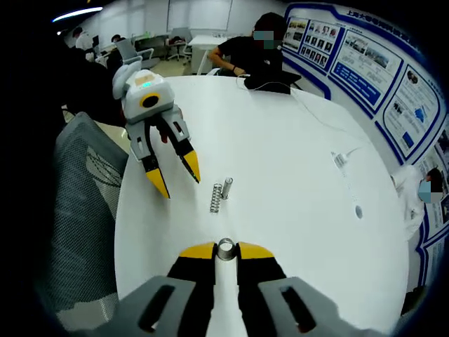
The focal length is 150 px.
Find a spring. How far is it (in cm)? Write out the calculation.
Location: (215, 200)
Opposite edges: (213, 212), (218, 184)
Size in the image = sqrt((218 - 213)^2 + (212 - 184)^2) = 28 px
Real size: about 5.1 cm
Distance from the camera = focal length * real size / size in the image = 150 * 5.1 / 28 = 27.3 cm
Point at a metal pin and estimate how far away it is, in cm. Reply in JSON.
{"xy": [228, 182], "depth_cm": 22.3}
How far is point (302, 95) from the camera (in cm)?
62.7
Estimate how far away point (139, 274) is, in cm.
17.0
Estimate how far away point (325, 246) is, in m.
0.24
